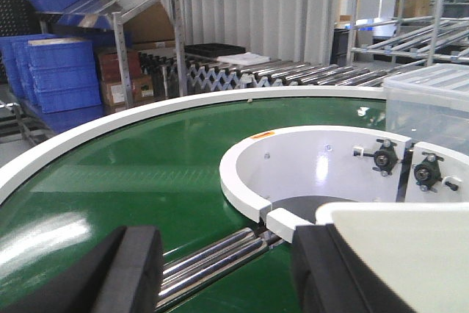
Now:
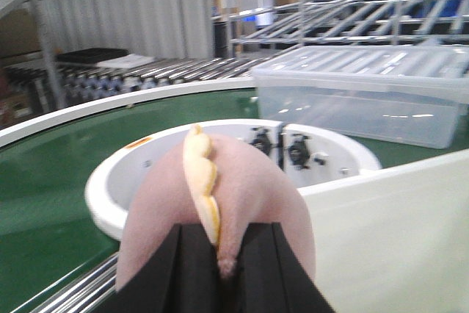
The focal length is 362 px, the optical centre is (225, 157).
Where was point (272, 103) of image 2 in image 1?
[399, 118]
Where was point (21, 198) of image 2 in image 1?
[161, 166]
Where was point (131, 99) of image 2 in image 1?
[251, 94]
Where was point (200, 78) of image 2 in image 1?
[317, 82]
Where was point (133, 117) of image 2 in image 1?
[252, 111]
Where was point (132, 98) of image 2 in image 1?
[252, 94]
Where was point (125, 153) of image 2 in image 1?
[250, 142]
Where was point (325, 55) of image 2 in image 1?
[468, 75]
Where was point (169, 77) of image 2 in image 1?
[285, 78]
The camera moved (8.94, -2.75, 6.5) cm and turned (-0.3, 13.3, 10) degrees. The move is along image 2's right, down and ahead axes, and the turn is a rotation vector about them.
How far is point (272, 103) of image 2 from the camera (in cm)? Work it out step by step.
In image 1: (399, 118)
Lens distortion: small
Without the rotation = (399, 118) rotated by (0.3, -13.3, -10) degrees = (296, 99)
Shift in x = 296 − 272 = 24 px
Pixels from centre = 296 − 225 = 71 px
Depth = (focal length × move right − pixels from centre × move ahead) ÷ shift = (362 × 8.94 − 71 × 6.5) ÷ 24 = (3236.28 − 461.5) ÷ 24 = 2774.78 ÷ 24 = 115.6 cm
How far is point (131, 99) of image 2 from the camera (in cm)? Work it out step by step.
In image 1: (251, 94)
Lens distortion: small
Without the rotation = (251, 94) rotated by (0.3, -13.3, -10) degrees = (155, 95)
Shift in x = 155 − 131 = 24 px
Pixels from centre = 155 − 225 = -70 px
Depth = (focal length × move right − pixels from centre × move ahead) ÷ shift = (362 × 8.94 − (-70) × 6.5) ÷ 24 = (3236.28 − (-455)) ÷ 24 = 3691.28 ÷ 24 = 153.8 cm
